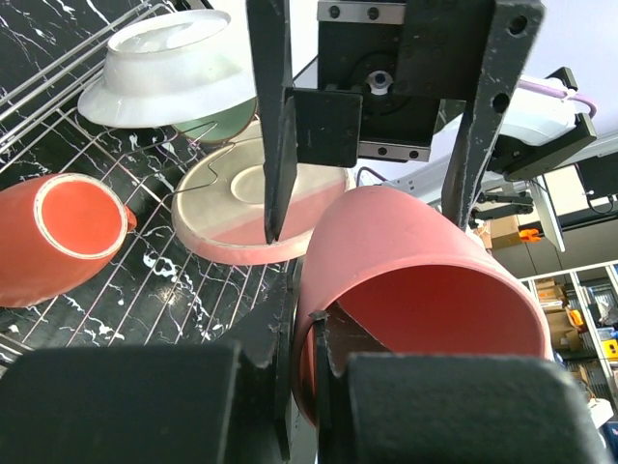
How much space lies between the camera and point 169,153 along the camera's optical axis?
1.569 feet

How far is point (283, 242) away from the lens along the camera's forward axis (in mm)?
354

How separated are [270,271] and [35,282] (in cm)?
36.1

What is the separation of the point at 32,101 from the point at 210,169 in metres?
0.176

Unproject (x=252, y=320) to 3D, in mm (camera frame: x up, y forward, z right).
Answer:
(-22, 98, -15)

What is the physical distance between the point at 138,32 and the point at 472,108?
32.7cm

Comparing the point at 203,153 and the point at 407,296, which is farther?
the point at 203,153

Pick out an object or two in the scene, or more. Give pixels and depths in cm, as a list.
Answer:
- white dish [174, 68]: 30.4 cm
- pale green bowl [217, 126]: 46.2 cm

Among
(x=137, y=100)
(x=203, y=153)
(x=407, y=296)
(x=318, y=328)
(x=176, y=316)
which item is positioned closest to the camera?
(x=318, y=328)

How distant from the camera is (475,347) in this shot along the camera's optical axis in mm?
142

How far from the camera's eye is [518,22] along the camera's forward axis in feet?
0.547

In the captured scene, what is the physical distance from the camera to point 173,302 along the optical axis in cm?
42.3

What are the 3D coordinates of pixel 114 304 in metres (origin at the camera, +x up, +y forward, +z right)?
(-0.067, 0.367, -0.192)

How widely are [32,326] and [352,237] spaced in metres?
0.313

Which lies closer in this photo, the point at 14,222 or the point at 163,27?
the point at 14,222

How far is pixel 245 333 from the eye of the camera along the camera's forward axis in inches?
3.45

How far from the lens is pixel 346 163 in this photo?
9.53 inches

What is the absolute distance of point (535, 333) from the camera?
115mm
